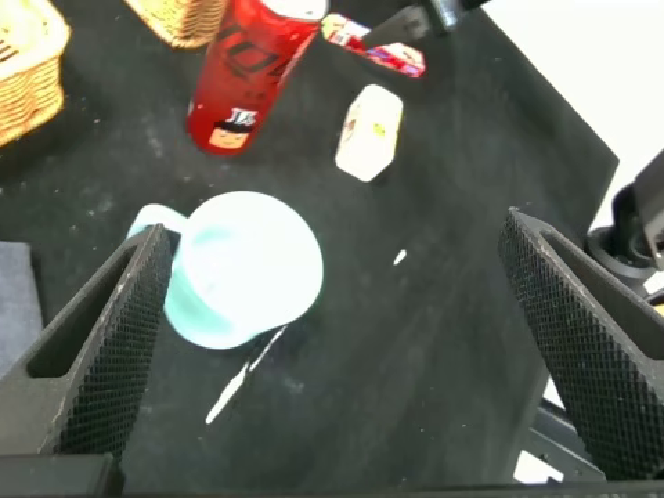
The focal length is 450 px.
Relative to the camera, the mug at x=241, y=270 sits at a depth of 9 in.
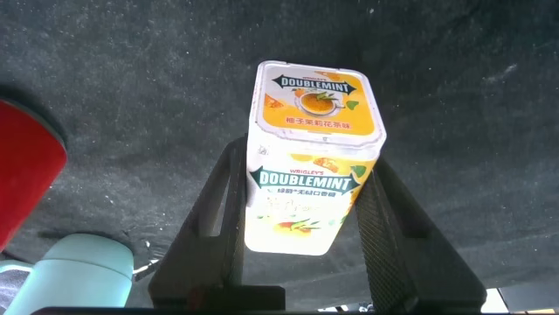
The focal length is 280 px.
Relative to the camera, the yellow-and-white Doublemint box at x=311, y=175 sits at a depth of 4 in.
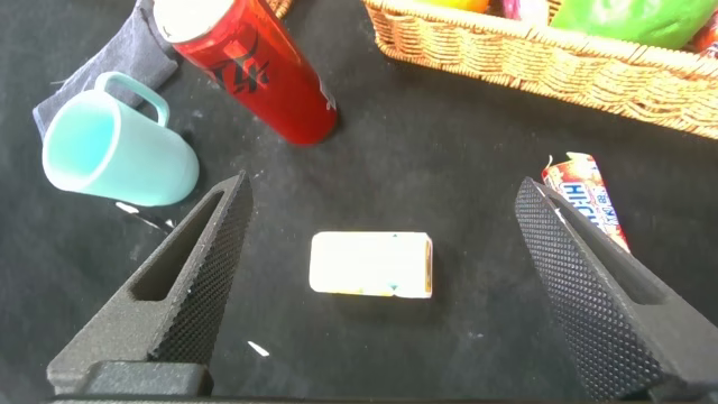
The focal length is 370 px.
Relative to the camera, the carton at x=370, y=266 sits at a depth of 9 in.
